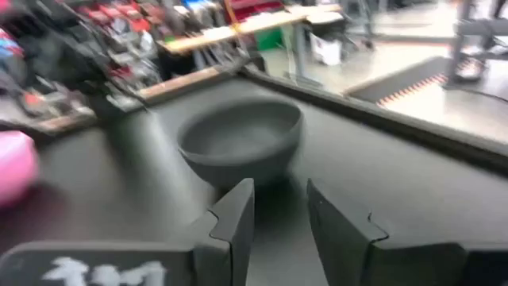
Query: What's the forward offset of the pink bowl @ <18, 154> from the fingertips along the tool axis?
Result: The pink bowl @ <18, 154>: 25.2 centimeters.
Query: Forward gap along the gripper's axis between gripper tips and the dark bowl @ <239, 142>?
Result: 24.0 centimeters.
Query: Before grasping the pink bowl @ <18, 154>, should you move the gripper right?
Result: No.
Query: Horizontally speaking, is the dark bowl @ <239, 142> right of the tool tip?
Result: No.
